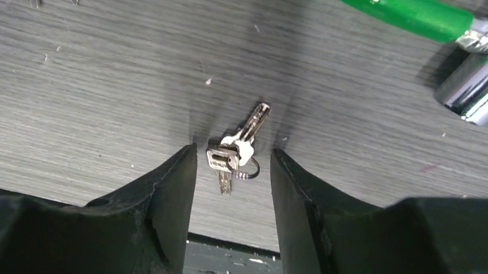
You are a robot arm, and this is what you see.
Q: What's the horizontal offset of the small silver key near column 241, row 140 from the tool tip in this view in inches?
A: Right: 0.2 inches.
Q: What's the camera depth reading for the small silver key near column 241, row 140 in inches?
A: 5.7 inches.
